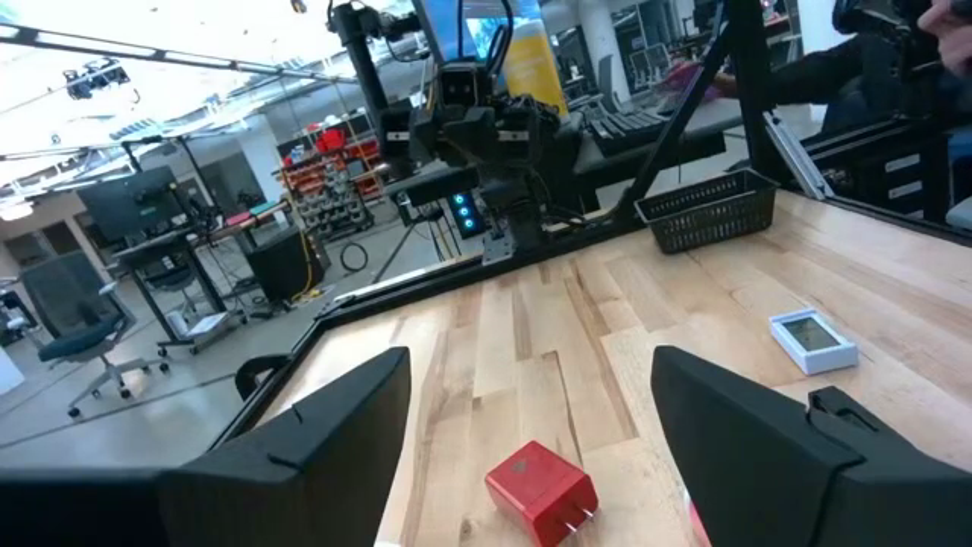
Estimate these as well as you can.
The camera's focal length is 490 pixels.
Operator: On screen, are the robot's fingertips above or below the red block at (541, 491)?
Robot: In the photo, the robot's fingertips are above the red block at (541, 491).
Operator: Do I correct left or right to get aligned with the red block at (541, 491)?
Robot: Right for the red block at (541, 491).
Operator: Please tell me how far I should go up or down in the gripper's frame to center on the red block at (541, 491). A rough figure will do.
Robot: You'd move 16 cm down.
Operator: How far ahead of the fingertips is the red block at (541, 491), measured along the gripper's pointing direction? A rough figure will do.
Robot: 13 cm ahead.
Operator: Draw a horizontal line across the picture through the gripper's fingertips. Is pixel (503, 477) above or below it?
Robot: Pixel (503, 477) appears below the gripper's fingertips in the picture.
